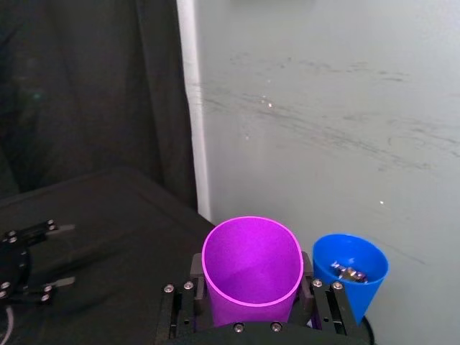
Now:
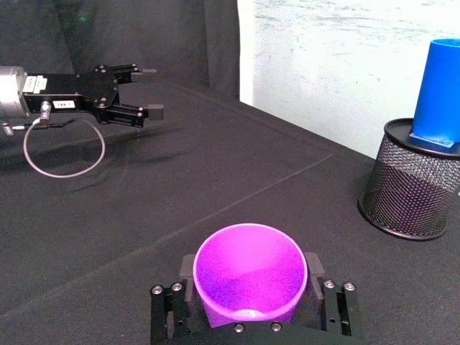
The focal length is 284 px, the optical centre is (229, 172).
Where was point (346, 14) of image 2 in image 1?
[282, 112]
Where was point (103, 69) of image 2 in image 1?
[13, 237]
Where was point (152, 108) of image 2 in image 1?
[62, 285]
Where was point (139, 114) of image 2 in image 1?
[45, 297]
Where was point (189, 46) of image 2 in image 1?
[137, 135]
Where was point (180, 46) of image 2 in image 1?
[128, 136]
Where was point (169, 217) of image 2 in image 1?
out of view
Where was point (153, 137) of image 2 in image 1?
[84, 269]
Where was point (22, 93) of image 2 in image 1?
out of view
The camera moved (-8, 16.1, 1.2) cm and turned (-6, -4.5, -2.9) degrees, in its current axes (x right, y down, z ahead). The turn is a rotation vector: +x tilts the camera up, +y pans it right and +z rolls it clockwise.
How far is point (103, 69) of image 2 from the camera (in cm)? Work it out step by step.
Match in image 1: (13, 237)
Lens distortion: small
Corrected for the turn = (13, 237) rotated by (6, 4.5, 2.9) degrees = (47, 194)
Shift in y = 194 - 69 = 125 px
Pixels from centre = 194 - 172 = 22 px
Depth = (focal length × move down - pixels from centre × move ahead) / shift = (284 × 16.1 - 22 × 1.2) / 125 = (4572.4 - 26.4) / 125 = 4546 / 125 = 36.4 cm
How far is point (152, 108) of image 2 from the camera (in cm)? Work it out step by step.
Match in image 1: (62, 285)
Lens distortion: small
Corrected for the turn = (62, 285) rotated by (6, 4.5, 2.9) degrees = (91, 241)
Shift in y = 241 - 108 = 133 px
Pixels from centre = 241 - 172 = 69 px
Depth = (focal length × move down - pixels from centre × move ahead) / shift = (284 × 16.1 - 69 × 1.2) / 133 = (4572.4 - 82.8) / 133 = 4489.6 / 133 = 33.8 cm
